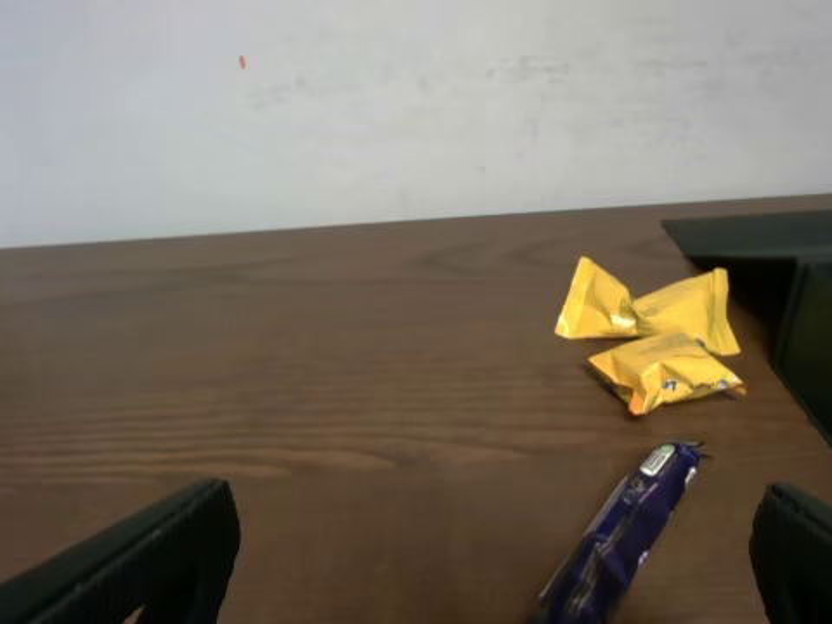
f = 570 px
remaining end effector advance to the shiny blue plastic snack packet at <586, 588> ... 85 millimetres
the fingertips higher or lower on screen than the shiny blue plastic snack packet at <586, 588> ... higher
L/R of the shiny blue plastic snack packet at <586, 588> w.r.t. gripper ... right
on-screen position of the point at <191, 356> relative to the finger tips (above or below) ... above
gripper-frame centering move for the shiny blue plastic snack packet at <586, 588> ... 40 millimetres to the right; 129 millimetres down
